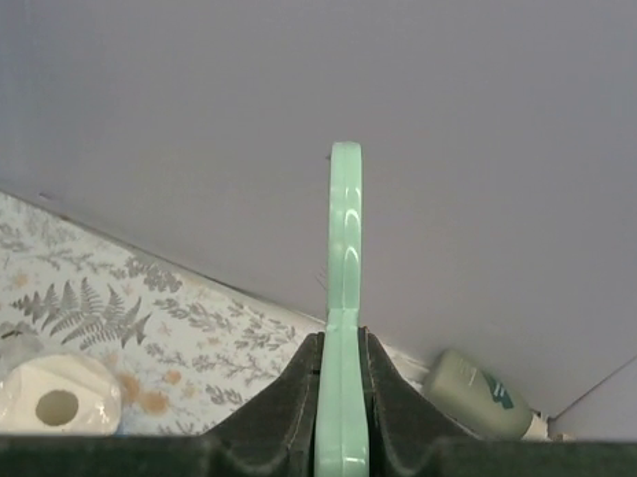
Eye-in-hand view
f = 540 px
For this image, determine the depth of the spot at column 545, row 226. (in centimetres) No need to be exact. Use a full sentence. The spot at column 545, row 226 lies at roughly 56 cm from the camera.
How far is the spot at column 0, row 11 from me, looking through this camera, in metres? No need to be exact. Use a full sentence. The spot at column 0, row 11 appears at a camera distance of 0.60 m.
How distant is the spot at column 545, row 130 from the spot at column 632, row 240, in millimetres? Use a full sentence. Measured in 3D, the distance from the spot at column 632, row 240 to the spot at column 545, row 130 is 157 mm.
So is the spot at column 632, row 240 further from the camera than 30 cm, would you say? yep
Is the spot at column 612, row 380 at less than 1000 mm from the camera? yep
